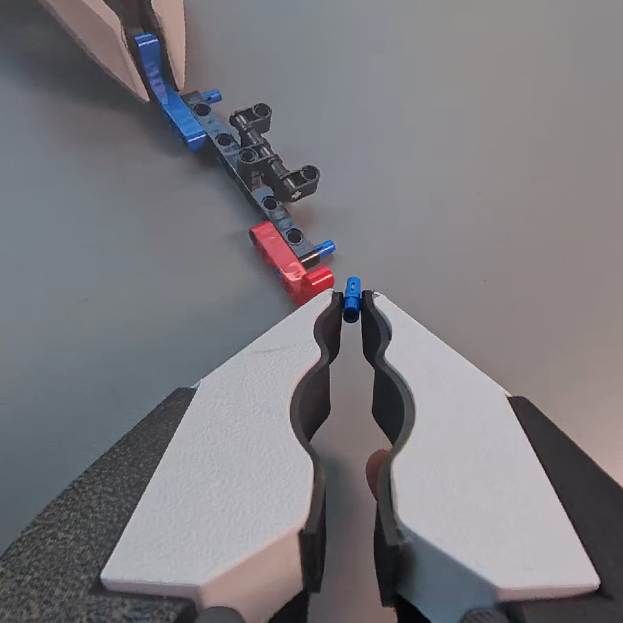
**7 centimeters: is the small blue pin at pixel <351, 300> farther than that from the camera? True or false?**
True

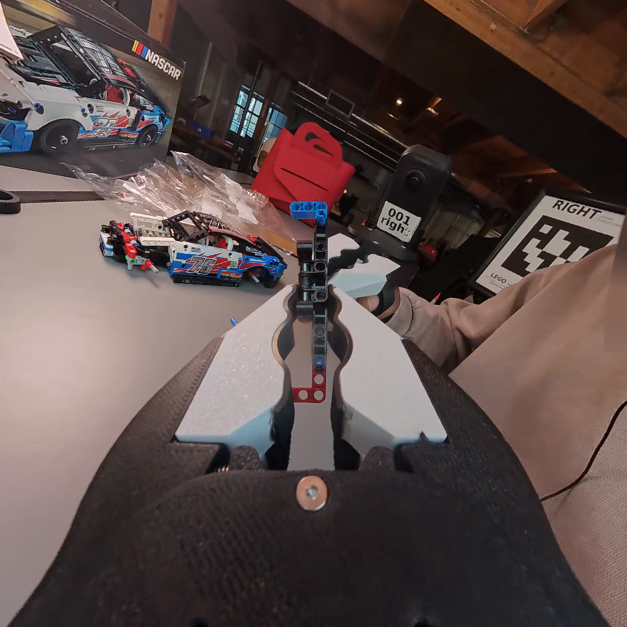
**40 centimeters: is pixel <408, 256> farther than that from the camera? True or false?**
False

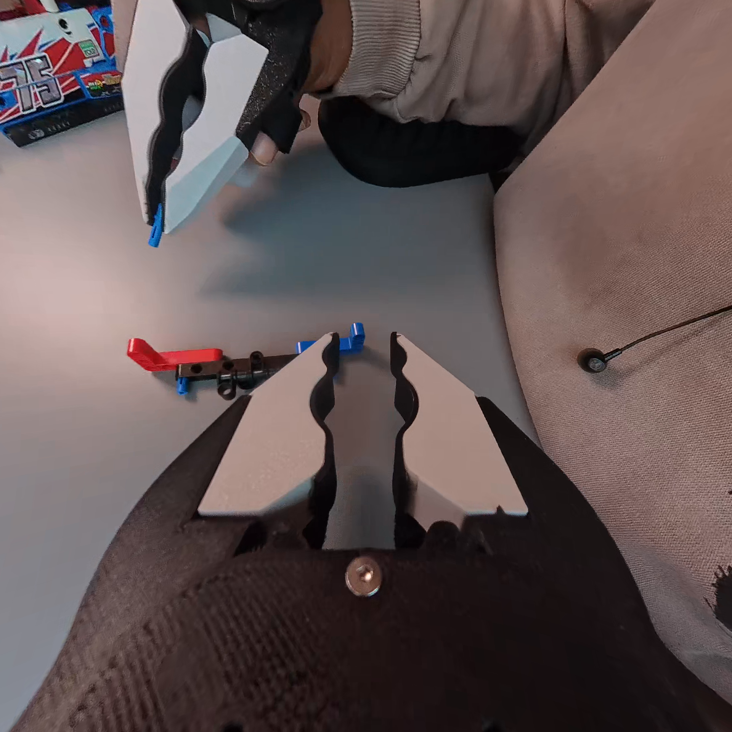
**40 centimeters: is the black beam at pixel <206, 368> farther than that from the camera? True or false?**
False

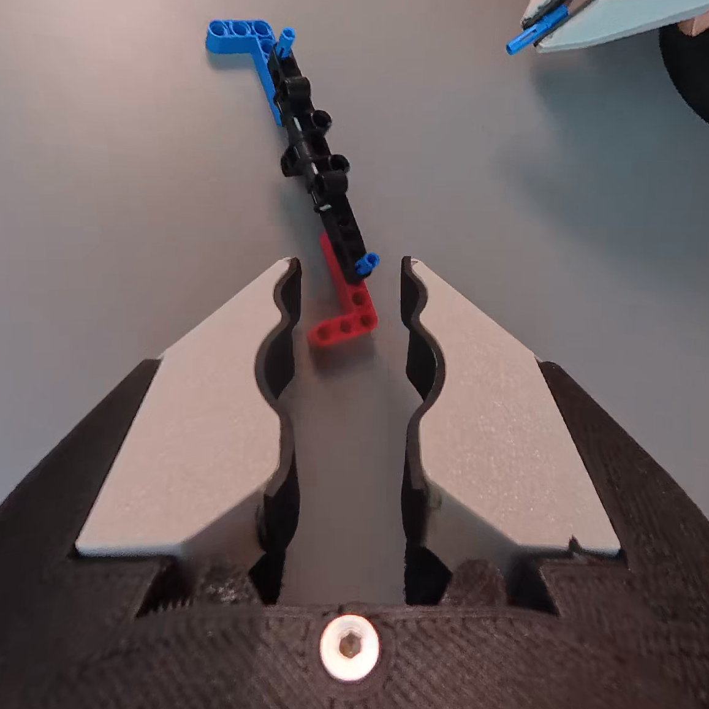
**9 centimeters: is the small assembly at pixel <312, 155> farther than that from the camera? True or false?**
True

